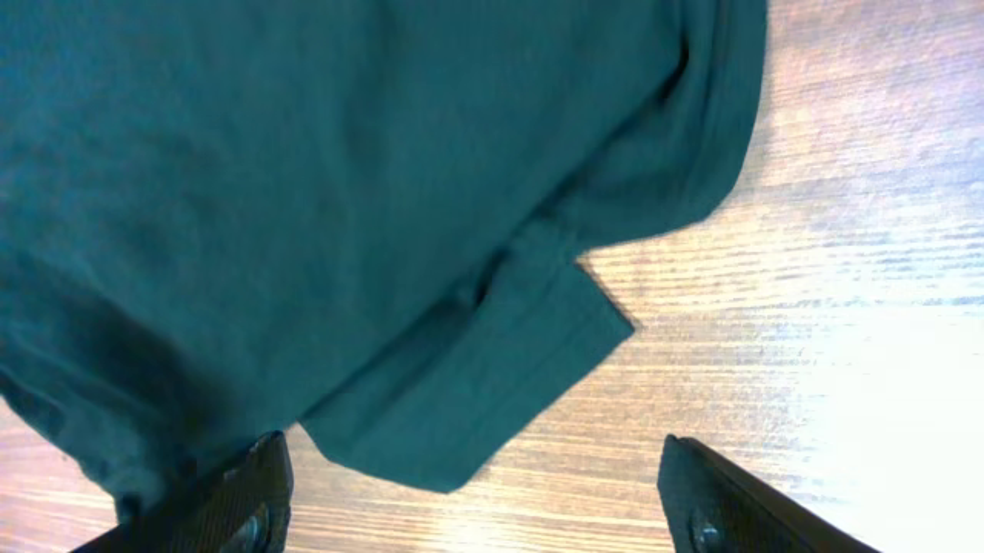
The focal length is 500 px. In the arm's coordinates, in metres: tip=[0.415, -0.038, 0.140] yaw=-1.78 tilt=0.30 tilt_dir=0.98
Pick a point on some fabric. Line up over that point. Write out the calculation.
Fabric: pixel (315, 178)
Spot straight below the gripper: (579, 255)
Gap right in the picture ≈ -0.140 m
Gap up in the picture ≈ 0.029 m
Picture right, in the arm's axes = (cos(yaw), sin(yaw)) = (cos(-1.78), sin(-1.78)) = (-0.208, -0.978)
Picture up, in the arm's axes = (-sin(yaw), cos(yaw)) = (0.978, -0.208)
Move = gap right × picture right + gap up × picture up = -0.140 × (-0.208, -0.978) + 0.029 × (0.978, -0.208) = (0.057, 0.131) m
Goal = tip + move = (0.415, -0.038) + (0.057, 0.131) = (0.472, 0.093) m
Distance to move = √(0.057² + 0.131²) = 0.143 m
Lined up to begin with (within 0.02 m)? 0.143 ≥ 0.02, so no
